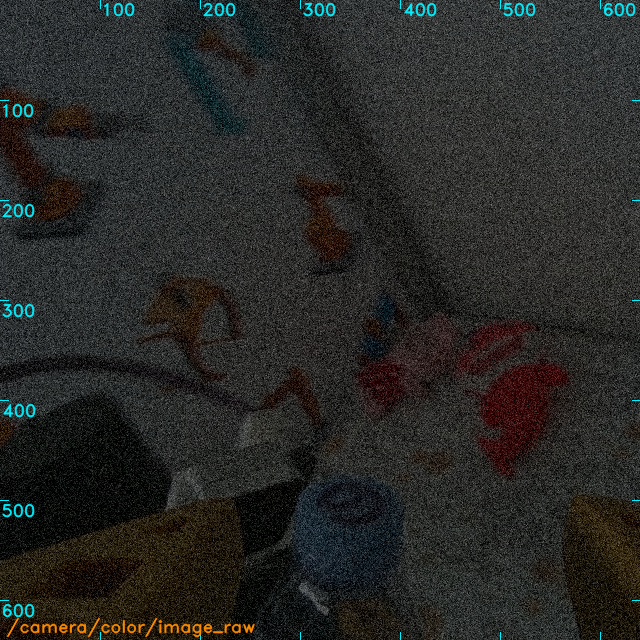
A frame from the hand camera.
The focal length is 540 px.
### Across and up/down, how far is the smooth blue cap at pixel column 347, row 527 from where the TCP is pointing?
Move the gripper 0.015 m left and 0.042 m down.

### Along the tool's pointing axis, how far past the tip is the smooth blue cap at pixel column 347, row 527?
About 0.038 m, forward only.

